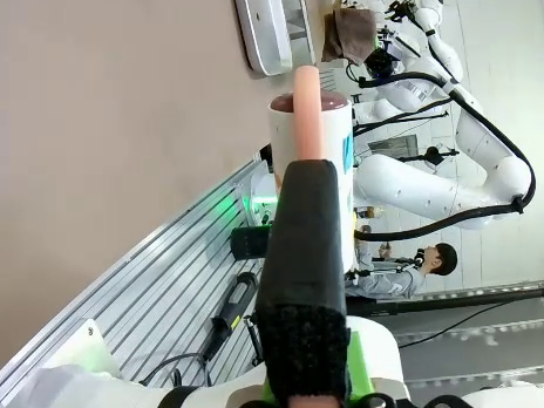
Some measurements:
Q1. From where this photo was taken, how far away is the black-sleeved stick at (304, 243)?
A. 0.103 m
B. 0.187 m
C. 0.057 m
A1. A

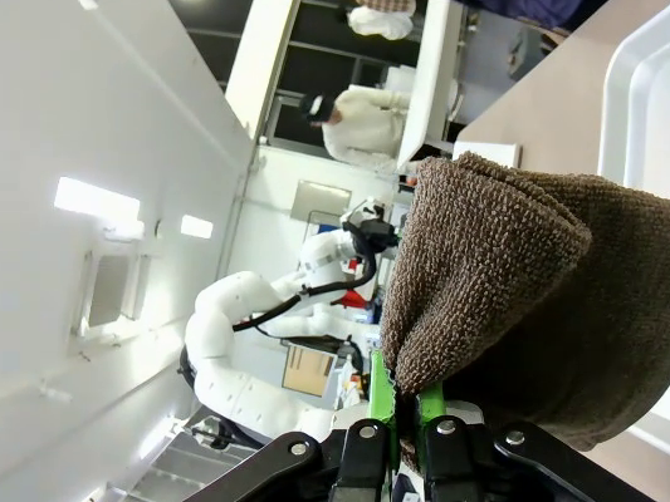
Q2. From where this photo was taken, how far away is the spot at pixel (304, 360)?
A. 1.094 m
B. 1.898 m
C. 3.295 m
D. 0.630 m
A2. C

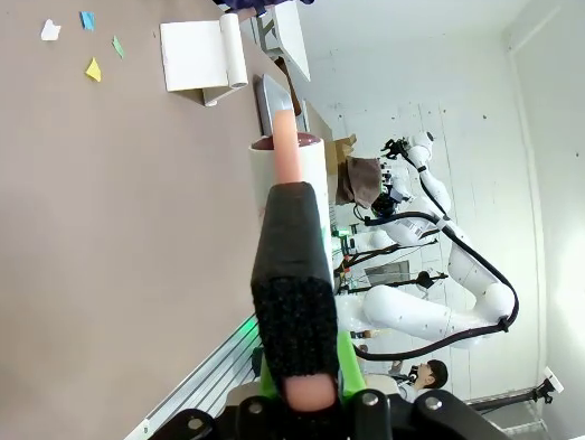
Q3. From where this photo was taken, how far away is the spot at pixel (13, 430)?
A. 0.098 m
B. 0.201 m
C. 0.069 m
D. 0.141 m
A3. B

